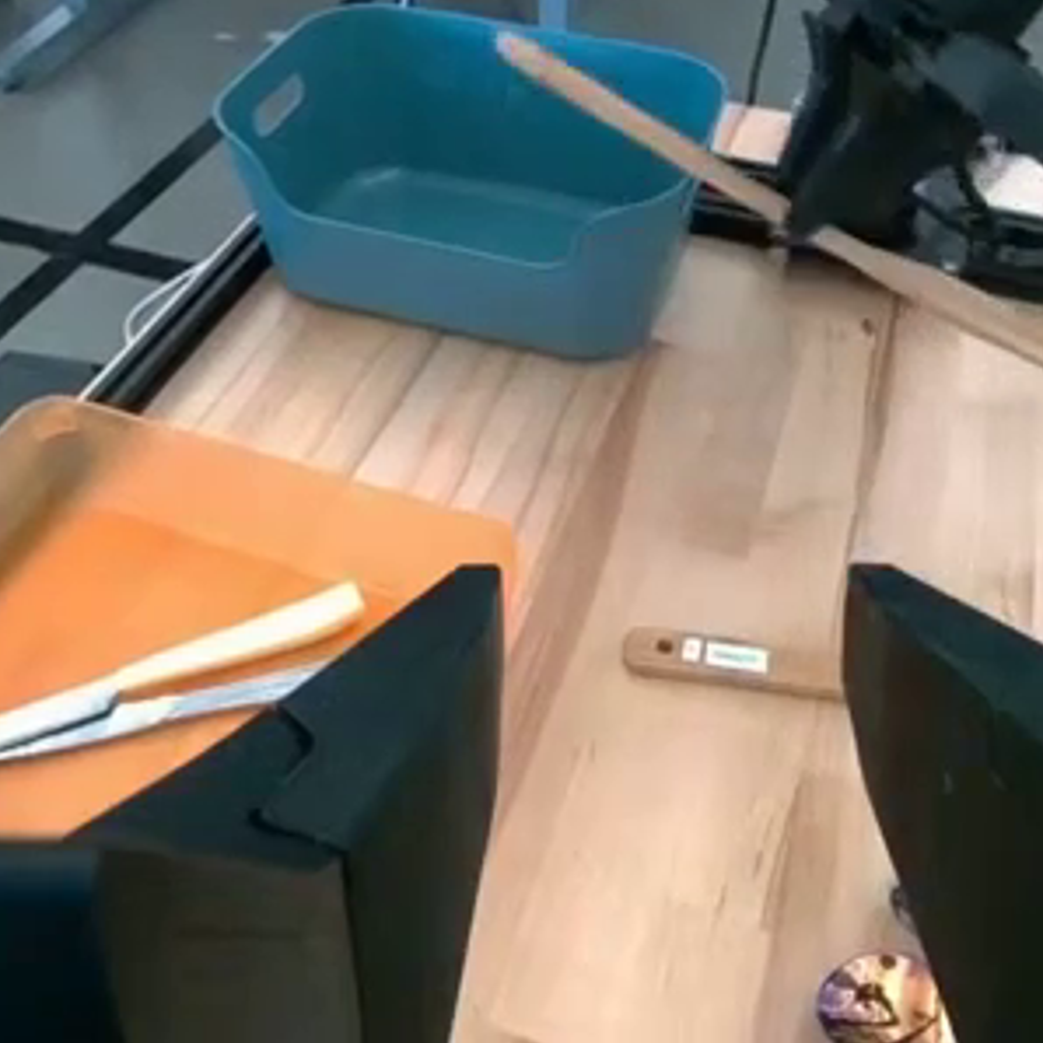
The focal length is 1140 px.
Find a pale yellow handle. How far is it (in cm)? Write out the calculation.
Position in the image: (299, 624)
Endpoints: (117, 692), (362, 599)
Apparent size = sqrt((362 - 117)^2 + (692 - 599)^2) = 262 px
Actual size: about 11.1 cm
Distance from the camera = focal length * actual size / apparent size = 1140 * 11.1 / 262 = 48.3 cm
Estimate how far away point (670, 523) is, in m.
0.583
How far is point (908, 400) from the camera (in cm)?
65.7
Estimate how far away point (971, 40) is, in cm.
37.0
